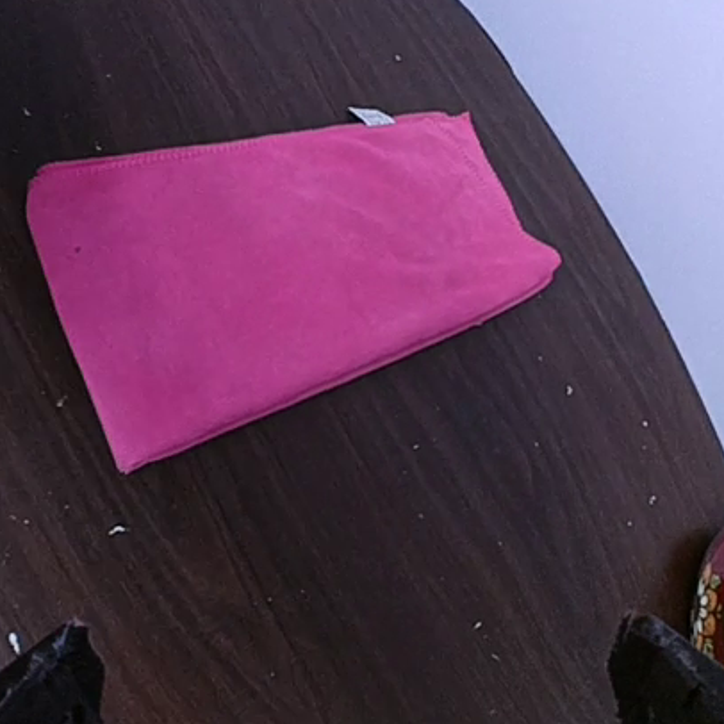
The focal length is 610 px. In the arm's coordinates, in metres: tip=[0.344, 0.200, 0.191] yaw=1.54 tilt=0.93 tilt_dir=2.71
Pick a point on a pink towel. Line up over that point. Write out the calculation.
Pink towel: at (243, 275)
Going straight down, the gripper lands at: (169, 618)
Gap right in the picture ≈ 0.021 m
Gap up in the picture ≈ 0.162 m
Picture right, in the arm's axes = (cos(yaw), sin(yaw)) = (cos(1.54), sin(1.54)) = (0.031, 1.000)
Picture up, in the arm's axes = (-sin(yaw), cos(yaw)) = (-1.000, 0.031)
Move = gap right · picture right + gap up · picture up = 0.021 · (0.031, 1.000) + 0.162 · (-1.000, 0.031) = (-0.161, 0.026) m
Target = tip + move = (0.344, 0.200) + (-0.161, 0.026) = (0.183, 0.226) m
Distance to move = √((-0.161)² + 0.026²) = 0.163 m
Lined up already (within 0.02 m)? 0.163 ≥ 0.02, so no
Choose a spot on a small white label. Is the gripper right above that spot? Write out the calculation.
Small white label: at (370, 115)
Going straight down, the gripper lands at: (169, 618)
Gap right in the picture ≈ 0.100 m
Gap up in the picture ≈ 0.313 m
Picture right, in the arm's axes = (cos(yaw), sin(yaw)) = (cos(1.54), sin(1.54)) = (0.031, 1.000)
Picture up, in the arm's axes = (-sin(yaw), cos(yaw)) = (-1.000, 0.031)
Move = gap right · picture right + gap up · picture up = 0.100 · (0.031, 1.000) + 0.313 · (-1.000, 0.031) = (-0.310, 0.110) m
Target = tip + move = (0.344, 0.200) + (-0.310, 0.110) = (0.034, 0.310) m
Distance to move = √((-0.310)² + 0.110²) = 0.329 m
Lined up (within 0.02 m)? 0.329 ≥ 0.02, so no
